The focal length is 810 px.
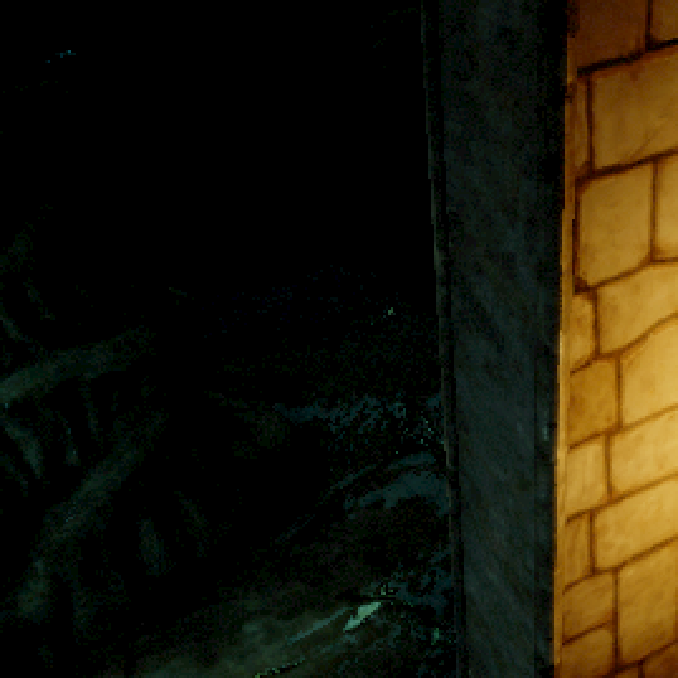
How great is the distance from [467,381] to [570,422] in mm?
553

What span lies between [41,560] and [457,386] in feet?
13.4

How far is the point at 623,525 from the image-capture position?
3.27 m

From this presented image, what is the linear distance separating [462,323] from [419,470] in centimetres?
444

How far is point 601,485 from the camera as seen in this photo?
3128mm

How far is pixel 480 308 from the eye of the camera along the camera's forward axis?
310 centimetres

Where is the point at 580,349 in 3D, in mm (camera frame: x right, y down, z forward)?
(834, 36, 2814)

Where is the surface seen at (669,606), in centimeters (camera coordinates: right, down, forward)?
(145, 118, 361)

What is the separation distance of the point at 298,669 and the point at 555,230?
4.20 metres

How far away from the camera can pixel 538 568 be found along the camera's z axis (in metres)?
3.15

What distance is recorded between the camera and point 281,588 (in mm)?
6448

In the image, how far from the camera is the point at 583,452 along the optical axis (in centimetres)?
302

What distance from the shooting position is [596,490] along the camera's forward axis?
123 inches

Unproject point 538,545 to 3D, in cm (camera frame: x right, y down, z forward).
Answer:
(76, 79, 310)

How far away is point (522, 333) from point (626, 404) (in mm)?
505

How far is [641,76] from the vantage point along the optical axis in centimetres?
246

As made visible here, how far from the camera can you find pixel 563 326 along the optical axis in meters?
2.65
